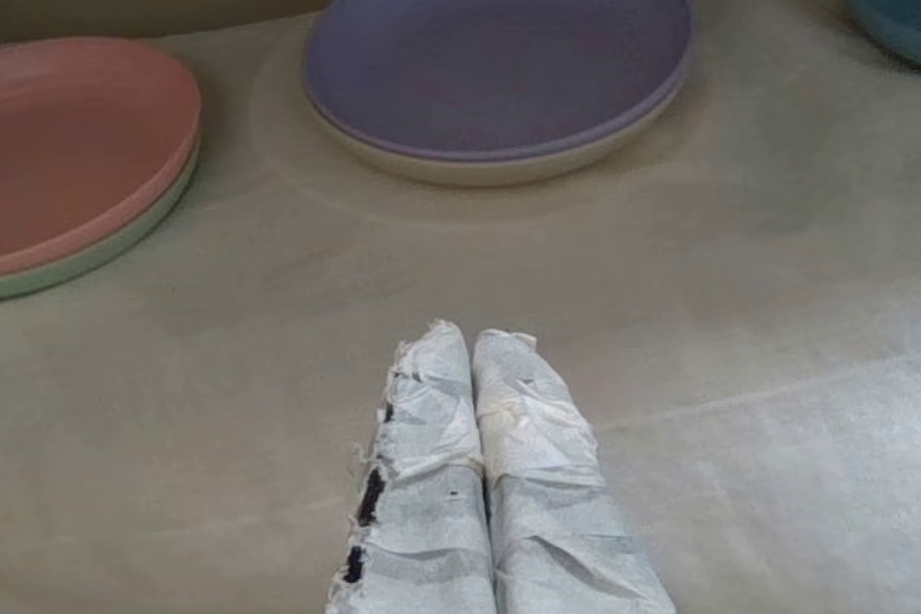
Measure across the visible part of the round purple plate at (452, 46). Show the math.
True size ≈ 19.7 cm
Edge pixels: (307, 46), (691, 46)
Size in pixels = 691 - 307 = 384 px
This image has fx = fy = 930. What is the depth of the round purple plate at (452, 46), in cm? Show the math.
Depth = focal length · true size / size in pixels = 930 · 19.7 / 384 = 47.7 cm
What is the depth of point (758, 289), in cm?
40.6
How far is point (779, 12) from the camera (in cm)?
48.4
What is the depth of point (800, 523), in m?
0.42
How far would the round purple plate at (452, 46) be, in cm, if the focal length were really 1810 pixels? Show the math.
Depth = focal length · true size / size in pixels = 1810 · 19.7 / 384 = 92.9 cm
